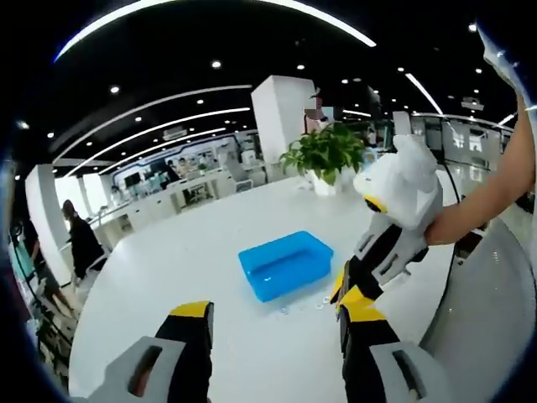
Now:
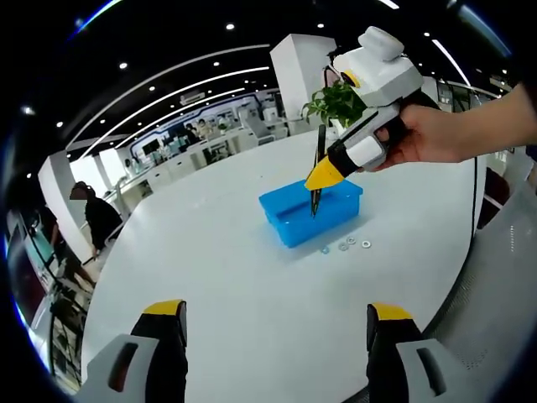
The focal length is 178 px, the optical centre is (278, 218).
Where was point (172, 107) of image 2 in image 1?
[155, 141]
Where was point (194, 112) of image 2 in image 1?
[175, 148]
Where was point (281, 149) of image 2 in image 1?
[259, 199]
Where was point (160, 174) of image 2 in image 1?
[140, 210]
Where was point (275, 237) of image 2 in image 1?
[254, 293]
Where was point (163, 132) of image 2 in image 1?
[145, 165]
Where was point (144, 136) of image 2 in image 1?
[127, 166]
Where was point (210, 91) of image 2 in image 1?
[192, 129]
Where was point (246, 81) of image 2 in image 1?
[226, 122]
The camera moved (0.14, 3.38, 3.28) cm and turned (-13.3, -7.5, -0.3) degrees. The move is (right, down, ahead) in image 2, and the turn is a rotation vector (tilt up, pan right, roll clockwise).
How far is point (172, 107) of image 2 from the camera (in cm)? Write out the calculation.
In image 1: (155, 141)
Lens distortion: too large to triangulate
Depth by eye ≈ 332.2 cm
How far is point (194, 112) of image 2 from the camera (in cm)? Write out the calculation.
In image 1: (175, 148)
Lens distortion: too large to triangulate
Depth by eye ≈ 360.0 cm
